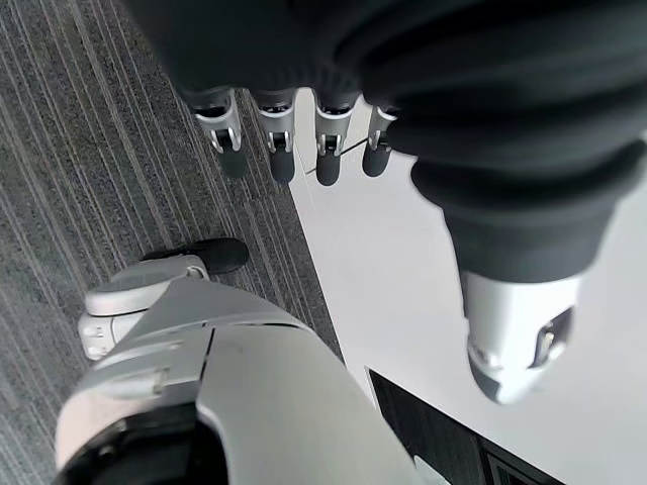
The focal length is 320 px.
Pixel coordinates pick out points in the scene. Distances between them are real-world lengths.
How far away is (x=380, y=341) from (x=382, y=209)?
0.890ft

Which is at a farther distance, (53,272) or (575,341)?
(53,272)

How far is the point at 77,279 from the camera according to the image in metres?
0.533

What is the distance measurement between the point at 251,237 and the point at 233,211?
0.062m

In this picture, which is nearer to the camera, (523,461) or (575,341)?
(575,341)

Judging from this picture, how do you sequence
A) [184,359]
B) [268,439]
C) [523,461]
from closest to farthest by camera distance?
1. [268,439]
2. [184,359]
3. [523,461]

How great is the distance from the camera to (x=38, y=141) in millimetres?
505

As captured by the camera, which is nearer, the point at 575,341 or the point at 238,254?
the point at 575,341

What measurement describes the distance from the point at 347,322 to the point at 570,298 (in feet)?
2.177

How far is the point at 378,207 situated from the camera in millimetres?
465

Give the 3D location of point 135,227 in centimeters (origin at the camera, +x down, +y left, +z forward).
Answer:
(-5.7, 34.3, 56.3)

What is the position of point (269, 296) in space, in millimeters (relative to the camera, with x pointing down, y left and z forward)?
(77, 127, 664)

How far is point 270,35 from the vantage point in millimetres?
61

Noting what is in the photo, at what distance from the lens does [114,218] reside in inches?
21.63

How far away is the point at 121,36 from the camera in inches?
21.31

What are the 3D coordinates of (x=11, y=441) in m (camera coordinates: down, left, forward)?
(0.295, 0.518, 0.505)

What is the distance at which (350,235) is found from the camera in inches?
22.45

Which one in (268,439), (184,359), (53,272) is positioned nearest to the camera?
(268,439)

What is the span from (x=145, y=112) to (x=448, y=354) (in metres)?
0.638

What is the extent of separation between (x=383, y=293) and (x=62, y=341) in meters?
0.542

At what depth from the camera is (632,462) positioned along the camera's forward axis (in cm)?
26.5

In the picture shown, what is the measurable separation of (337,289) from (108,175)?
47.4 centimetres

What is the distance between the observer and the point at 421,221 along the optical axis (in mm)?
398
